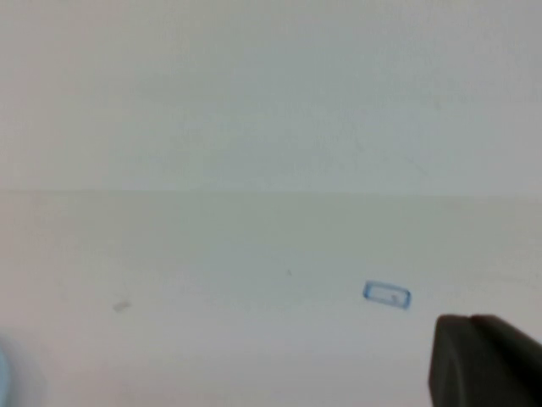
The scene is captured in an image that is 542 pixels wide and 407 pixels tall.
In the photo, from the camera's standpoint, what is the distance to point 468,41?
0.508 m

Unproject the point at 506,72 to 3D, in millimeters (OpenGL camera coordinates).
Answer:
(245, 139, -524)

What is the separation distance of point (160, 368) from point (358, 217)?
0.271 metres

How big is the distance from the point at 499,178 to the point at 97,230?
0.441 m

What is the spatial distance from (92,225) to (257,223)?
6.63 inches

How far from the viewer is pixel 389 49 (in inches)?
20.19

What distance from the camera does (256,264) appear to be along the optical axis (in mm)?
478

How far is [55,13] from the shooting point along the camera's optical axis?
501 millimetres

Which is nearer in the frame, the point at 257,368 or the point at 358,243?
the point at 257,368

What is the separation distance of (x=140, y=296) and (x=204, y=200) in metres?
0.162

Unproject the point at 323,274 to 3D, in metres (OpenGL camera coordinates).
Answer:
(0.055, -0.060, -0.469)

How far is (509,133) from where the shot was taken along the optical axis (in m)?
0.557

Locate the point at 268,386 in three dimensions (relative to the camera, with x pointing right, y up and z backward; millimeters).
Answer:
(3, -125, -362)

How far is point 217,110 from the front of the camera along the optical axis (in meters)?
0.545

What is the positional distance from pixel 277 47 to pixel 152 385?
0.336 meters

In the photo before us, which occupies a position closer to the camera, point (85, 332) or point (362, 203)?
point (85, 332)

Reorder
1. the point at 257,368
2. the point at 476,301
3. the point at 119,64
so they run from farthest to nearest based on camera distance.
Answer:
the point at 119,64, the point at 476,301, the point at 257,368

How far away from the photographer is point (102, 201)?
1.847 feet

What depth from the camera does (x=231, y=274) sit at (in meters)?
0.465

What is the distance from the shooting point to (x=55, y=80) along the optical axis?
53.3 centimetres

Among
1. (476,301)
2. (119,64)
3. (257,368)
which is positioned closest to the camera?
(257,368)

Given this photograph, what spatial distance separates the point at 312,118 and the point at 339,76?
0.051 m

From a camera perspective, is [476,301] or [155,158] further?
[155,158]
